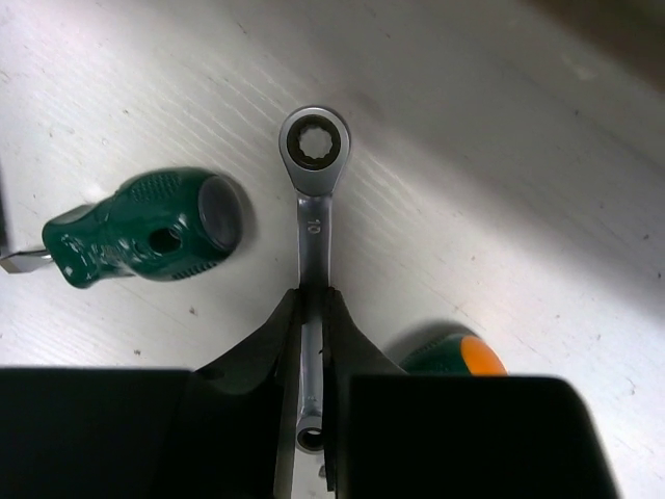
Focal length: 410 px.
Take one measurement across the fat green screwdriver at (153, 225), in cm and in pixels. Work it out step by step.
Actual size ~ 6.2 cm
Edge pixels: (41, 234), (241, 218)
Size in the image = sqrt((241 - 41)**2 + (234 - 218)**2) = 201 px
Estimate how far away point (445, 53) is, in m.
0.116
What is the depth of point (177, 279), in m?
0.124
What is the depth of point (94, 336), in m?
0.168
